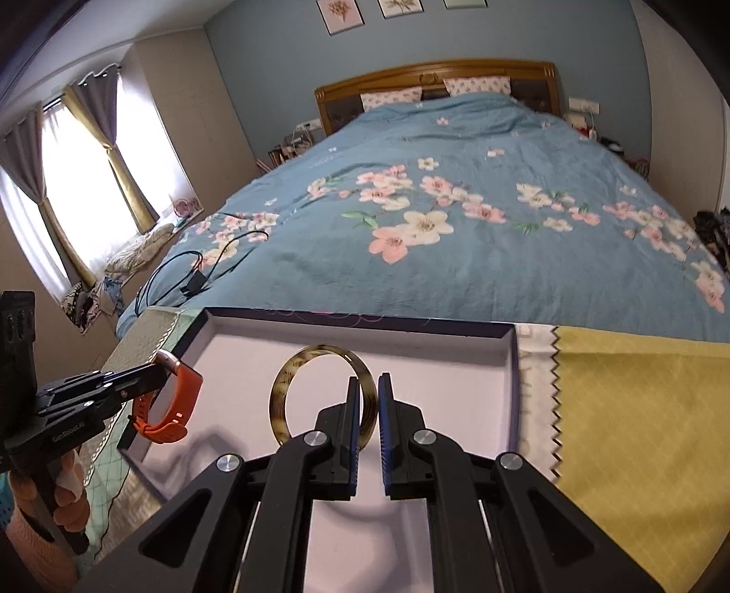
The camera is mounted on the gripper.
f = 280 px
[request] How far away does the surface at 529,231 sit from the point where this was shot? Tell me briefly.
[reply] Roughly 40.5 cm from the viewpoint.
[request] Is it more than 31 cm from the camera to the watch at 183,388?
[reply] No
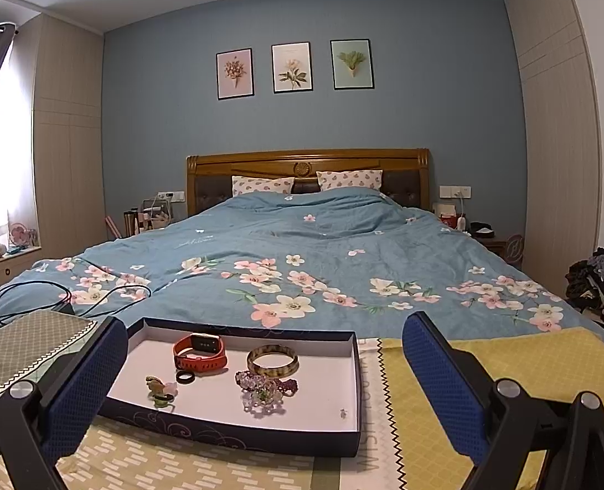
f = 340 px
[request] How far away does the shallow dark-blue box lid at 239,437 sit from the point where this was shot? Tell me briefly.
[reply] Roughly 25.4 cm from the viewpoint.
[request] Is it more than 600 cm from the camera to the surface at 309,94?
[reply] No
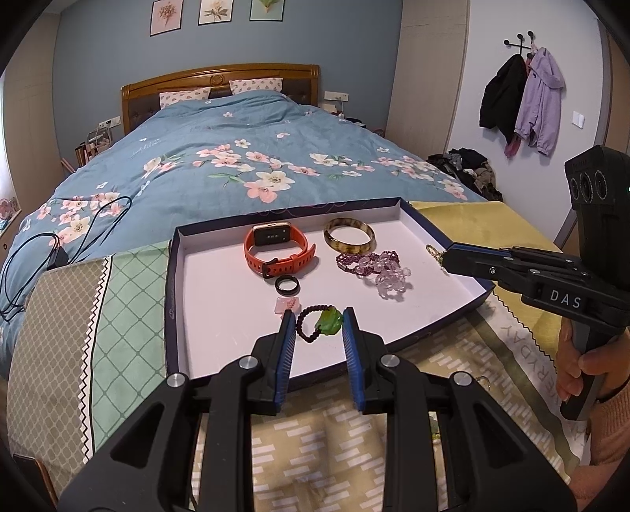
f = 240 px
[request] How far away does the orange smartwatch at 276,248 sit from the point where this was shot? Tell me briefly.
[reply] Roughly 26.5 cm from the viewpoint.
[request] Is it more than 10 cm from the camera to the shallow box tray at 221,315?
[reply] Yes
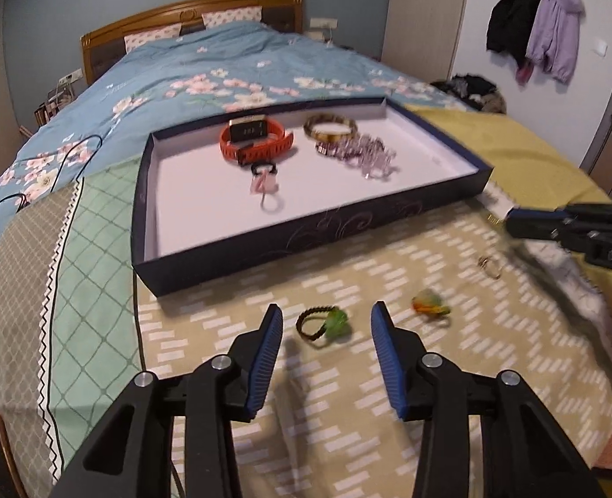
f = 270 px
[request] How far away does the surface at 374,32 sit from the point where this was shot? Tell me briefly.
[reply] Roughly 191.9 cm from the viewpoint.
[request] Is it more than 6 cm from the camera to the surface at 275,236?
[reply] Yes
